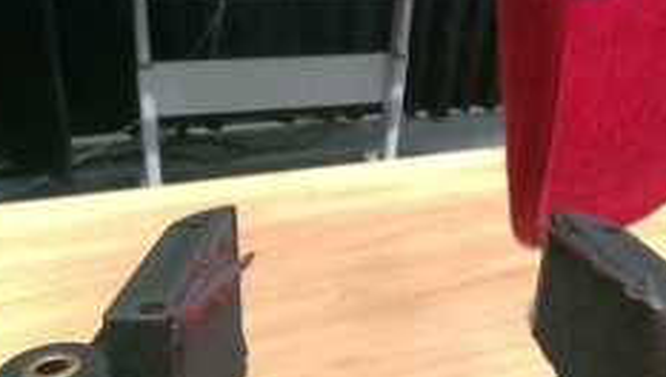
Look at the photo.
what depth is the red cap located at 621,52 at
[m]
I'd estimate 0.19 metres.

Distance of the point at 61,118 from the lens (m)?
1.53 metres, roughly.

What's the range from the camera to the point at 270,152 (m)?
Maybe 2.17 metres.

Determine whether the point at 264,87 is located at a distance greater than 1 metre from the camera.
yes

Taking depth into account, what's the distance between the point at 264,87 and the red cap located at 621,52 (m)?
Roughly 1.68 metres.

